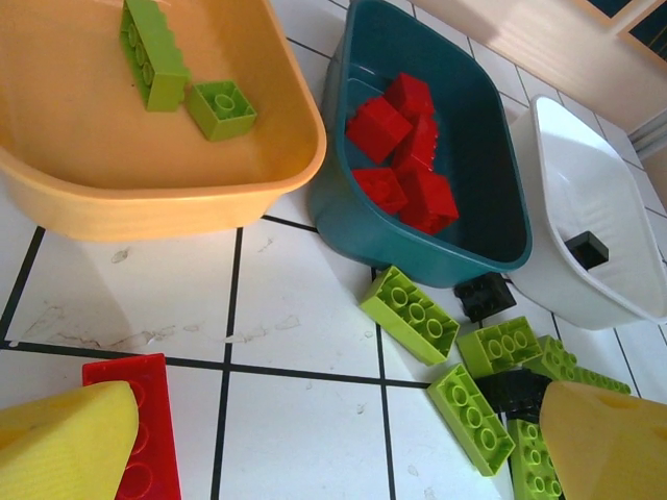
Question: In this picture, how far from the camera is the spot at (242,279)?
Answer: 24.4 centimeters

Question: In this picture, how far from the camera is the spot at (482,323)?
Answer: 32.7 centimeters

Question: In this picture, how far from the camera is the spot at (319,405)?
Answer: 23.1 centimeters

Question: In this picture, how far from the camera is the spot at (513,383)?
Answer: 27.0 centimeters

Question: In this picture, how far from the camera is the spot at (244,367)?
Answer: 22.1 centimeters

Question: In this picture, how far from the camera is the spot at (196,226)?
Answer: 22.1 centimeters

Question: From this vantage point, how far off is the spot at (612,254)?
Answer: 43.5 centimeters

